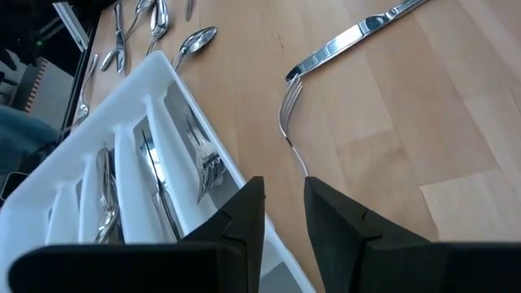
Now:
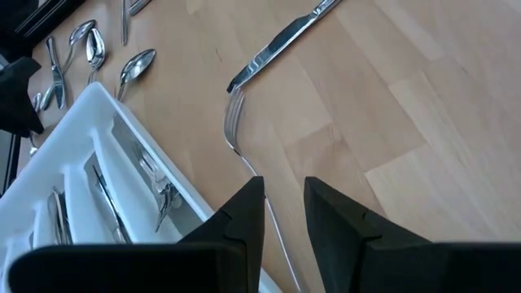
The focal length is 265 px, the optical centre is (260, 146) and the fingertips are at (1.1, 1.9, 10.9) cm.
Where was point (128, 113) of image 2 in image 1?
[184, 85]
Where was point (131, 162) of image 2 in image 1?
[178, 132]
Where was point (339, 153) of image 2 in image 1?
[395, 161]
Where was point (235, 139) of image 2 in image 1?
[287, 128]
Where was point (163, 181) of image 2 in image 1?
[208, 158]
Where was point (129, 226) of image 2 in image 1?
[172, 192]
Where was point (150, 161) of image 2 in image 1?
[198, 135]
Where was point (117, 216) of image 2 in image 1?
[158, 181]
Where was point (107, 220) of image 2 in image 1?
[148, 183]
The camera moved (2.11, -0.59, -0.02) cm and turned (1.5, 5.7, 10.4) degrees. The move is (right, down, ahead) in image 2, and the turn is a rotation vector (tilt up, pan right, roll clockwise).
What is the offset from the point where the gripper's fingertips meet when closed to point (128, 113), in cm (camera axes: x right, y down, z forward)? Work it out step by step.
Same point in image 1: (184, 85)
Lens distortion: small
With the camera's turn undone = (184, 85) rotated by (-1.5, -5.7, -10.4) degrees = (146, 108)
Disparity in x = 146 − 128 = 18 px
Pixels from centre = 146 − 260 = -114 px
Depth = (focal length × move right − pixels from centre × move ahead) / disparity = (265 × 2.11 − (-114) × (-0.02)) / 18 = (559.15 − 2.28) / 18 = 556.87 / 18 = 30.9 cm
Right of the camera = (x − centre x) × depth / focal length = (128 − 260) × 30.9 / 265 = -15.4 cm
Down from the camera = (y − centre y) × depth / focal length = (113 − 146) × 30.9 / 265 = -3.8 cm
Offset = (right, down, depth) − fingertips = (-15.4, -3.8, 30.9) − (1.1, 1.9, 10.9) = (-16.5, -5.7, 20.0) cm
Between the fingers? no
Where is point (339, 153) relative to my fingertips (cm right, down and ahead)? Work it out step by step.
Same point in image 1: (395, 161)
Lens distortion: small
With the camera's turn undone = (395, 161) rotated by (-1.5, -5.7, -10.4) degrees = (365, 146)
Disparity in x = 365 − 339 = 26 px
Pixels from centre = 365 − 260 = 105 px
Depth = (focal length × move right − pixels from centre × move ahead) / disparity = (265 × 2.11 − 105 × (-0.02)) / 26 = (559.15 − (-2.1)) / 26 = 561.25 / 26 = 21.6 cm
Right of the camera = (x − centre x) × depth / focal length = (339 − 260) × 21.6 / 265 = 6.4 cm
Down from the camera = (y − centre y) × depth / focal length = (153 − 146) × 21.6 / 265 = 0.6 cm
Offset = (right, down, depth) − fingertips = (6.4, 0.6, 21.6) − (1.1, 1.9, 10.9) = (5.3, -1.3, 10.7) cm
Between the fingers? no
